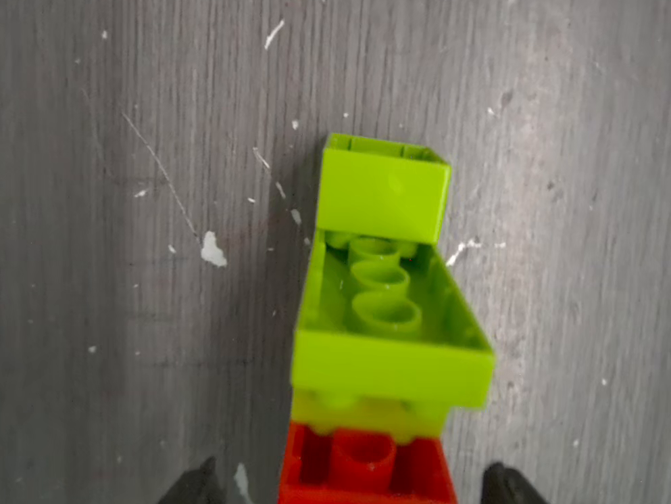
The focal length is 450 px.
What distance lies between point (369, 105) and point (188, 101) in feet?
0.181

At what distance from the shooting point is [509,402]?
0.152m

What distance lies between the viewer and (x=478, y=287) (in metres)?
0.147

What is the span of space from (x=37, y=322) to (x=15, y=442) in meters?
0.039

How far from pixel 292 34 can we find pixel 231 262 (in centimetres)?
6.8

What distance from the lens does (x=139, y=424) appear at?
0.150 meters

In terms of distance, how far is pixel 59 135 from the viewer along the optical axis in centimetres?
13.8

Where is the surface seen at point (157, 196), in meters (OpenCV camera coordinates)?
(-0.055, -0.016, 0.141)

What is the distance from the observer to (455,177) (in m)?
0.142

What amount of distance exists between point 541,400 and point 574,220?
57 mm

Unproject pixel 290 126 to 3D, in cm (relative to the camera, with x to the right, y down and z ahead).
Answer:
(-1.4, -3.6, 13.9)

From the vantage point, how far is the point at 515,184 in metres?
0.143

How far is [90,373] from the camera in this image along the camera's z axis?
0.484ft

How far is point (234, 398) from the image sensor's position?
0.490 feet

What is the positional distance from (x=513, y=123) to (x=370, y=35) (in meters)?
0.051

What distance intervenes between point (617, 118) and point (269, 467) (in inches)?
6.07

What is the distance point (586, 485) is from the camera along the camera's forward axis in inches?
6.16

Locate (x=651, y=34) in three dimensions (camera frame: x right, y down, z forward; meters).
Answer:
(0.098, -0.063, 0.138)
